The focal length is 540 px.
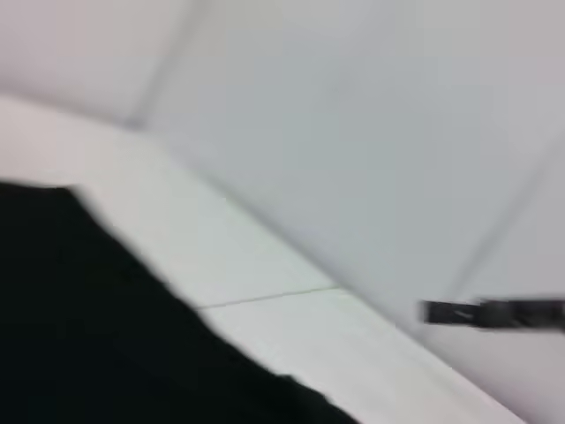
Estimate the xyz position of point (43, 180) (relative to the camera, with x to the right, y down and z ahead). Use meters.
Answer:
(-0.270, -0.039, 0.630)

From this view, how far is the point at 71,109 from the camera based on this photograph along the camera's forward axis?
3.123 ft

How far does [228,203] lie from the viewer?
3.124 ft

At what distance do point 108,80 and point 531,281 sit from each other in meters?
0.80

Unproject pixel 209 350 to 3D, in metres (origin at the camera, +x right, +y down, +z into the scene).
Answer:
(-0.063, 0.127, 0.504)

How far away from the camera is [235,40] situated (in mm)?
1092

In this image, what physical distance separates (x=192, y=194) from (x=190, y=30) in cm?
40.4

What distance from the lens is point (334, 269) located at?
0.97 m

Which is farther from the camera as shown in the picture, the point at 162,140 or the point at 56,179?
the point at 162,140

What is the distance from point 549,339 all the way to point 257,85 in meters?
0.68

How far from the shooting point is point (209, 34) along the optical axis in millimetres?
1123

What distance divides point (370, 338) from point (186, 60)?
2.274 feet

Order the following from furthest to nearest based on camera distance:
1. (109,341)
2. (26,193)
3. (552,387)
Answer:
(552,387) → (26,193) → (109,341)

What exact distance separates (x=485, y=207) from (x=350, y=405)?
425 millimetres

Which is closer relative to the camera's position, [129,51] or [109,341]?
[109,341]

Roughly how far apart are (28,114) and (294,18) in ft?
1.68

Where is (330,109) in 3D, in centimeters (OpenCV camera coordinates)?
(9.9, -19.1, 98.3)

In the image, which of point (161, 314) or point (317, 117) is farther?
point (317, 117)

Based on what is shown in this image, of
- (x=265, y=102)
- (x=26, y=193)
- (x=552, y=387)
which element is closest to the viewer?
(x=26, y=193)

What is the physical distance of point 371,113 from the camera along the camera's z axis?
94.4 centimetres

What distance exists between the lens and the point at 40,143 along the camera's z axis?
714mm

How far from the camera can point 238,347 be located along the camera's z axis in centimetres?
54.2

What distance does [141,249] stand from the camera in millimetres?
611
